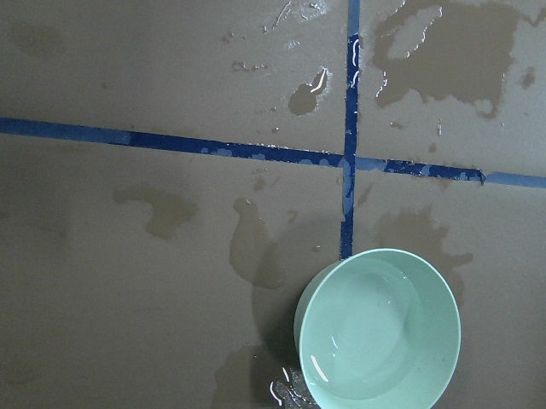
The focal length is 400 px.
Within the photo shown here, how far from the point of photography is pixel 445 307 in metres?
0.282

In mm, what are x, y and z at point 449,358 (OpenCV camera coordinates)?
(124, 107, 279)

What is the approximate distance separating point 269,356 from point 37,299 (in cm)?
15.7

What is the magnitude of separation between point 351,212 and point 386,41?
14.2 centimetres

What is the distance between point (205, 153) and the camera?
276 millimetres

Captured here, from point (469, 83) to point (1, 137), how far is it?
1.162 feet

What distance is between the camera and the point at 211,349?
27.3 cm

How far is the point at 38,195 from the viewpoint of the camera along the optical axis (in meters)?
0.247

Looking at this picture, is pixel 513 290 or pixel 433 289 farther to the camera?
pixel 513 290

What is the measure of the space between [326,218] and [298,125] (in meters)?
0.073

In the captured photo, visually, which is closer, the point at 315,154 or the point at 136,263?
the point at 136,263

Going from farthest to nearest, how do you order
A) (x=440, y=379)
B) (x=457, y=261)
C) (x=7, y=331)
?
(x=457, y=261), (x=440, y=379), (x=7, y=331)

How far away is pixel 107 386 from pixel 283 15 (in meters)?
0.285

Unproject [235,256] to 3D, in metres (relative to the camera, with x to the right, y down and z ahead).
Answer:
(-0.026, 0.035, 0.280)

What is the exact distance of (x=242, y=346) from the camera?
279 mm

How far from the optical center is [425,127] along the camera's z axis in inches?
12.85

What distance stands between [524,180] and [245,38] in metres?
0.270

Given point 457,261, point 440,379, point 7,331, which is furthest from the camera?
point 457,261

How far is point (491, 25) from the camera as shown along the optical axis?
34.9 centimetres

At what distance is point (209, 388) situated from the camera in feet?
0.893

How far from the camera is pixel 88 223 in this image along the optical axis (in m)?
0.254

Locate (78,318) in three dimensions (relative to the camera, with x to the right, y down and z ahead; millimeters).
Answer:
(-123, 71, 251)
